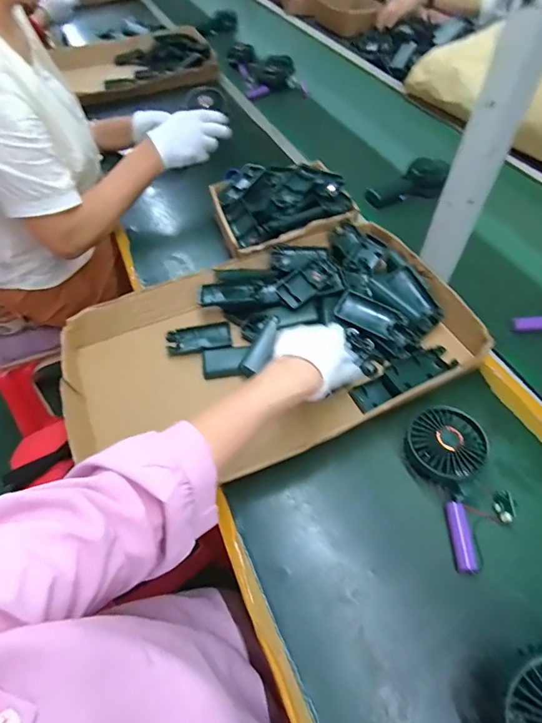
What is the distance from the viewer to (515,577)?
42.4 centimetres

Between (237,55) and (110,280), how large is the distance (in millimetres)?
838

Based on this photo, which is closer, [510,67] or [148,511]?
[148,511]

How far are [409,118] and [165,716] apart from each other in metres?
1.74

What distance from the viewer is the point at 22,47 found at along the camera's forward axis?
2.231 feet

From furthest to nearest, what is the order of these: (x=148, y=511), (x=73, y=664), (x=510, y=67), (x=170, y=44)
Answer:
(x=170, y=44)
(x=510, y=67)
(x=148, y=511)
(x=73, y=664)

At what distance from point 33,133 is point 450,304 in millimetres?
642

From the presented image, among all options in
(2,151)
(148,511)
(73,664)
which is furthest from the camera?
(2,151)

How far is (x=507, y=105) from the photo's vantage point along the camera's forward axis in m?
0.43

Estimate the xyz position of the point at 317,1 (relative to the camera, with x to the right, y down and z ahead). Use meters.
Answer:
(0.163, -1.265, 1.450)

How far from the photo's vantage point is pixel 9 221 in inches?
28.57

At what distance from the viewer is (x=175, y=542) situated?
1.177 feet

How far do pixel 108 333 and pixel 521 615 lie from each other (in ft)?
1.95

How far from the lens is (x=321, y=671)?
381 millimetres

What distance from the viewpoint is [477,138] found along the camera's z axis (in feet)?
1.52

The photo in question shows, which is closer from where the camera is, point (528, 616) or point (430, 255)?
point (528, 616)

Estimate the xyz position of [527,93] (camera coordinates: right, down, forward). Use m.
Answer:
(0.259, -0.271, 0.417)

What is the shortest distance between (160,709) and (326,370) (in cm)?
31.3

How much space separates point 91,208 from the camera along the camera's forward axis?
0.69 meters

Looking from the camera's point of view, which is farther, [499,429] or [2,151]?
[2,151]

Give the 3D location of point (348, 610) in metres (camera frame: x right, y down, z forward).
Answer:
(0.076, 0.244, 0.405)

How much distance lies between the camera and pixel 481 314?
2.150ft

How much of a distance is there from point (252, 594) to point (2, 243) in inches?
28.57
